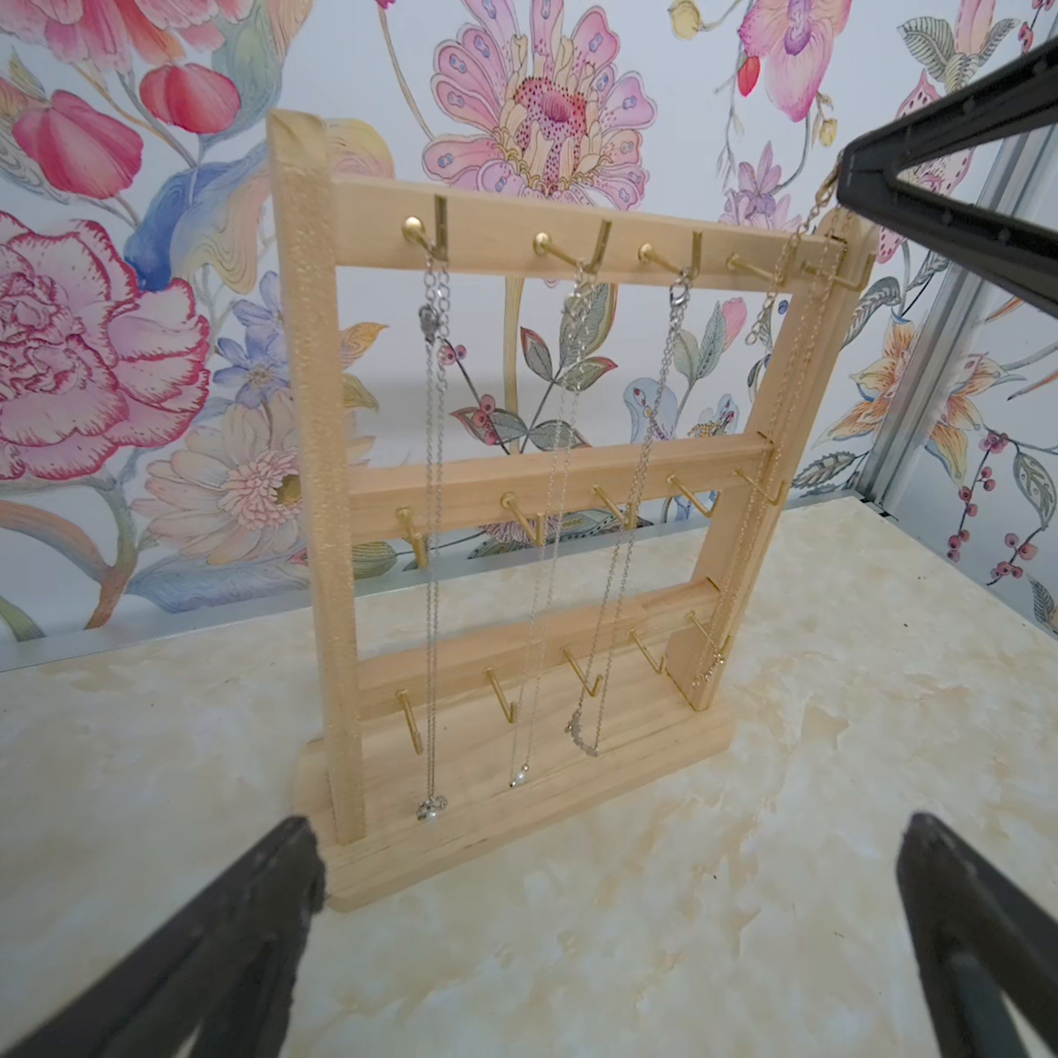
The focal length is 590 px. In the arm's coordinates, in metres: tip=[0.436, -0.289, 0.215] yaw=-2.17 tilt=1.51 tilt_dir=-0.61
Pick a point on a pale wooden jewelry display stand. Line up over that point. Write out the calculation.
Pale wooden jewelry display stand: at (359, 784)
Going straight down, the gripper lands: below the image
Offset right in the image ≈ -0.084 m
Offset up in the image ≈ 0.112 m
Image right, in the arm's axes = (cos(yaw), sin(yaw)) = (cos(-2.17), sin(-2.17)) = (-0.564, -0.826)
Image up, in the arm's axes = (-sin(yaw), cos(yaw)) = (0.826, -0.564)
Move = offset right × image right + offset up × image up = -0.084 × (-0.564, -0.826) + 0.112 × (0.826, -0.564) = (0.140, 0.006) m
Target = tip + move = (0.436, -0.289) + (0.140, 0.006) = (0.576, -0.283) m
Length of the move = √(0.140² + 0.006²) = 0.140 m
Already lined up (within 0.02 m)? 0.140 ≥ 0.02, so no
